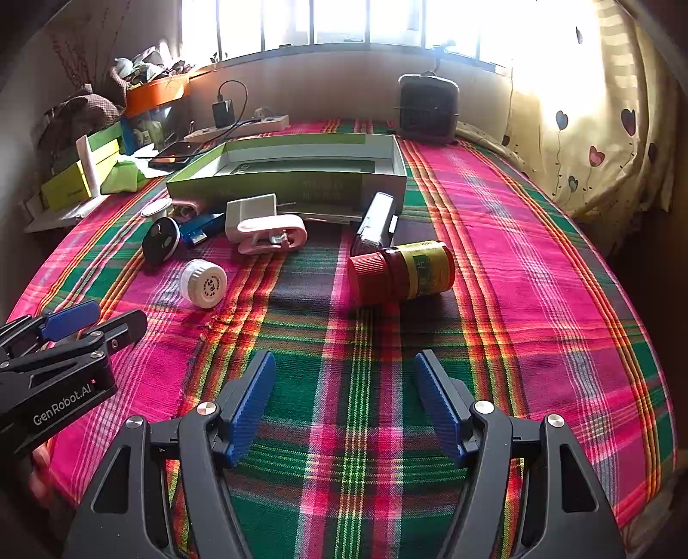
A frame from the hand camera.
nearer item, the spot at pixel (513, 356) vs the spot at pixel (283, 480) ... the spot at pixel (283, 480)
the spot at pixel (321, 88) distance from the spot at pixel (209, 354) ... 68.4 cm
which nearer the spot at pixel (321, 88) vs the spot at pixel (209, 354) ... the spot at pixel (209, 354)
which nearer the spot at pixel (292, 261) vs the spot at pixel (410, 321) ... the spot at pixel (410, 321)
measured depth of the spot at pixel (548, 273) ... 17.1 cm
